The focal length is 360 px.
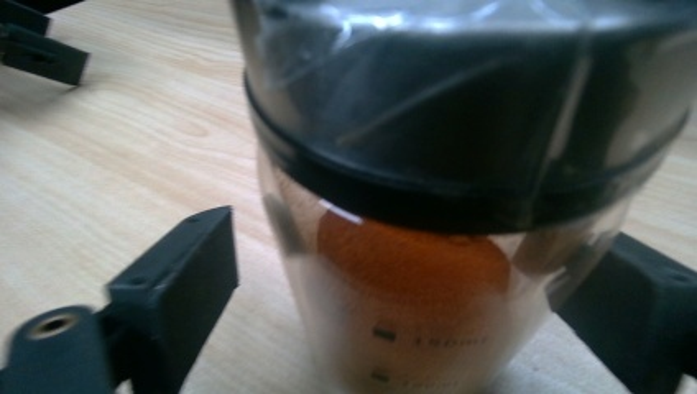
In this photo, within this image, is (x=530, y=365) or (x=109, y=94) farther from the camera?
(x=109, y=94)

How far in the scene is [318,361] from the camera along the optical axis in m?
0.097

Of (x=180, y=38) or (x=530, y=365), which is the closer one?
(x=530, y=365)

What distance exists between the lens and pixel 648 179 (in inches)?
5.42

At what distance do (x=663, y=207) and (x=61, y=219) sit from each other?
22.3cm

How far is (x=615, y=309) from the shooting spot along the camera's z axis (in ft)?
0.217

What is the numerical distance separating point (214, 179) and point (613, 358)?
13.7 cm

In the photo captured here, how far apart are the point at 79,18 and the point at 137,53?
0.323 ft

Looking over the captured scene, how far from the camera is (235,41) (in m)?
0.238

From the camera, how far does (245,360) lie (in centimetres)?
9.8

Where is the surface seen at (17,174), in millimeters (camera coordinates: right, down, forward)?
(-143, -10, 154)

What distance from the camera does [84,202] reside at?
14.1cm

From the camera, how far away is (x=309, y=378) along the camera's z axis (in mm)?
94

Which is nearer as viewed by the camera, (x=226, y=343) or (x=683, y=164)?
(x=226, y=343)

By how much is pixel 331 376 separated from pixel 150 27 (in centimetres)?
28.1

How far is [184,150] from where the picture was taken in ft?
0.528

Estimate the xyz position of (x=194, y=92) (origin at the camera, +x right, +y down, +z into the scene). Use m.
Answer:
(-0.084, -0.057, 0.195)
